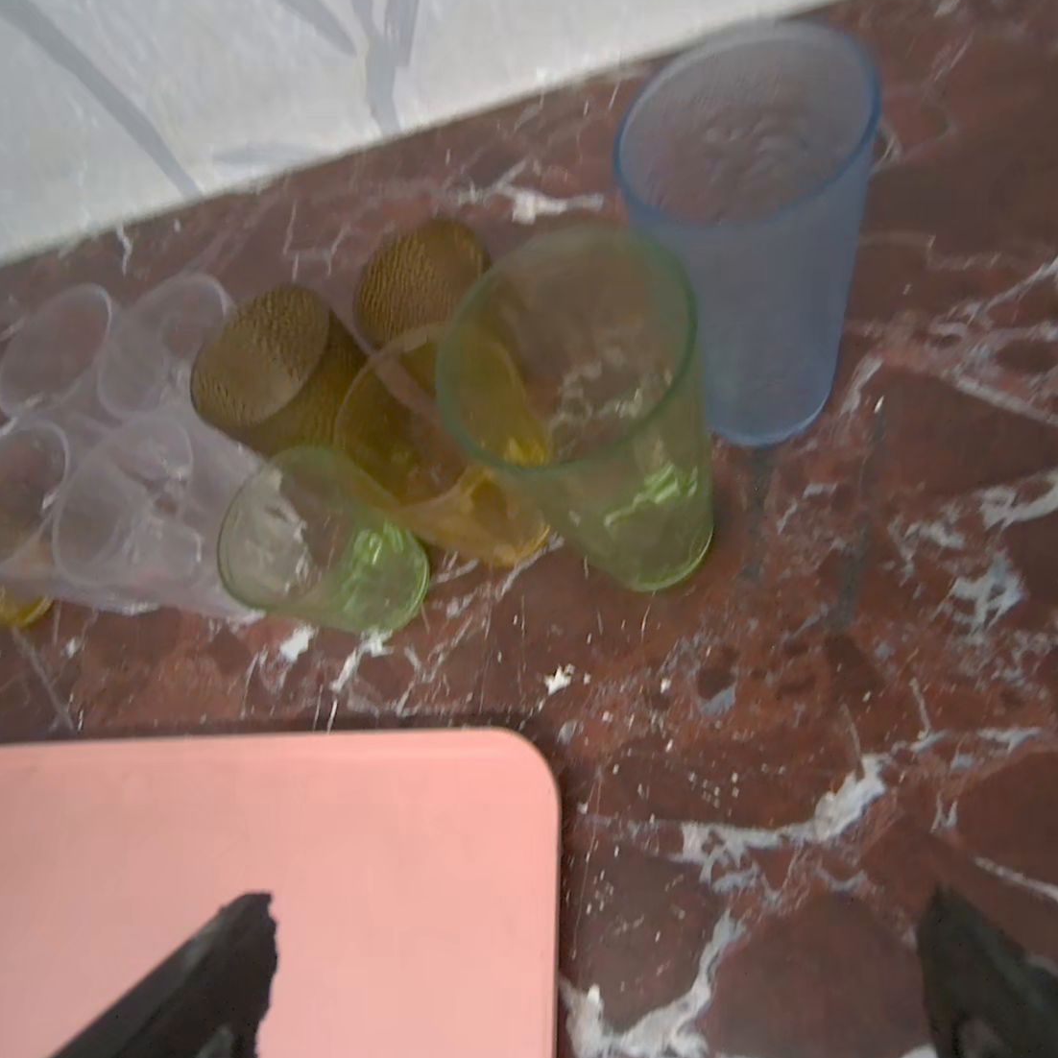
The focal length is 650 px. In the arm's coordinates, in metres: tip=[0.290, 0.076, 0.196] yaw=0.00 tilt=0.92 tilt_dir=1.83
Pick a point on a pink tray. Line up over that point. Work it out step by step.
Pink tray: at (98, 844)
Spot straight below the gripper: (731, 880)
Offset right in the image ≈ -0.337 m
Offset up in the image ≈ 0.017 m
Image right, in the arm's axes = (cos(yaw), sin(yaw)) = (cos(0.00), sin(0.00)) = (1.000, 0.000)
Image up, in the arm's axes = (-sin(yaw), cos(yaw)) = (0.000, 1.000)
Move = offset right · image right + offset up · image up = -0.337 · (1.000, 0.000) + 0.017 · (0.000, 1.000) = (-0.337, 0.017) m
Target = tip + move = (0.290, 0.076) + (-0.337, 0.017) = (-0.047, 0.093) m
Distance to move = √((-0.337)² + 0.017²) = 0.337 m
Lined up before the move (within 0.02 m)? 0.337 ≥ 0.02, so no
